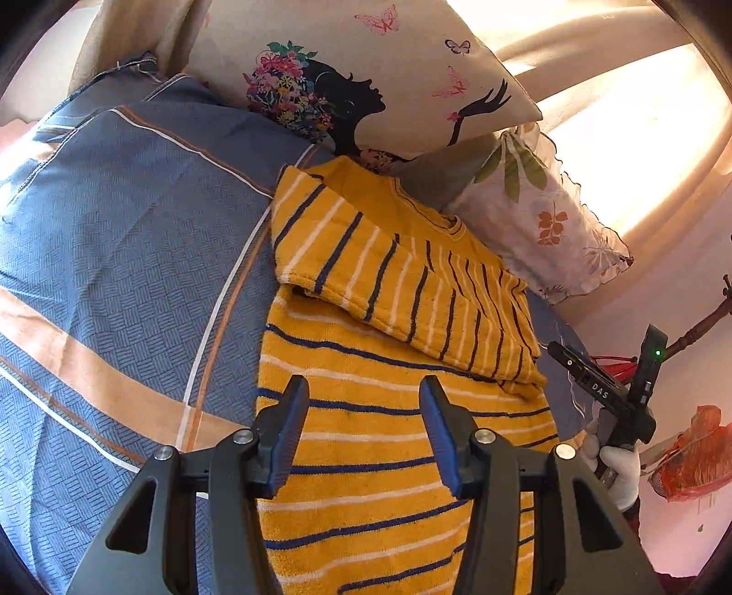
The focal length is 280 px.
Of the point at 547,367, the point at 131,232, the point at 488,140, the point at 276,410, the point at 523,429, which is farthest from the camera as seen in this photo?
the point at 547,367

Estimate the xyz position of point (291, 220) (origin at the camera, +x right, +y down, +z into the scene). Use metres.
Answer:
(-0.054, -0.065, 0.199)

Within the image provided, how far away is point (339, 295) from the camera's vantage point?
0.189 metres

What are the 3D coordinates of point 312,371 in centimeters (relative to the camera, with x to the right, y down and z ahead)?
(-3.2, 4.0, 17.1)

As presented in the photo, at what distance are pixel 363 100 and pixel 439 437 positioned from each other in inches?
11.99

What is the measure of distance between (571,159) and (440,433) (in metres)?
0.529

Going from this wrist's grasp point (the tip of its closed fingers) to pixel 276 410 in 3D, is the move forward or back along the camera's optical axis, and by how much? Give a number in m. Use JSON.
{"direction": "back", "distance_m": 0.042}

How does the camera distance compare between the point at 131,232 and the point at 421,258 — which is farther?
the point at 421,258

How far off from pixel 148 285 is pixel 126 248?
0.035m

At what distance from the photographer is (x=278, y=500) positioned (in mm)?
115

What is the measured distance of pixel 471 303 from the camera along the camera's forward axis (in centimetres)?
32.3

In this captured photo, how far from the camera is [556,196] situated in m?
0.354

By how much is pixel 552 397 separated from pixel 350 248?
43.1 centimetres

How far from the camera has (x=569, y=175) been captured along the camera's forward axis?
36.9 centimetres

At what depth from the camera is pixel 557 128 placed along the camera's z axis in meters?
0.306

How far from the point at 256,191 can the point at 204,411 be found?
18.9 cm

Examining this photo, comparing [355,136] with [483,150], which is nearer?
[355,136]

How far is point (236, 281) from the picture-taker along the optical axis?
7.00 inches

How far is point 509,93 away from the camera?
0.209 m

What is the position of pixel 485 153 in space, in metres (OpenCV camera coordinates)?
(0.187, -0.236, 0.355)

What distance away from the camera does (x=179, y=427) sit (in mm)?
114

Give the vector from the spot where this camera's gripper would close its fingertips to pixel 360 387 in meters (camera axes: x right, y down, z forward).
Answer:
(-0.002, 0.019, 0.055)

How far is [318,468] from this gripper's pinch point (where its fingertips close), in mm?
62

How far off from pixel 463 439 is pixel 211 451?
0.257ft

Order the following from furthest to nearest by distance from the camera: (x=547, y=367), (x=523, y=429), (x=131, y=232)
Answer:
(x=547, y=367), (x=523, y=429), (x=131, y=232)

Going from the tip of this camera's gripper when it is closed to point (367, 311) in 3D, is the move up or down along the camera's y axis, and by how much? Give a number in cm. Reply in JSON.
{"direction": "up", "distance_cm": 3.2}

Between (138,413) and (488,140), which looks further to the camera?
(488,140)
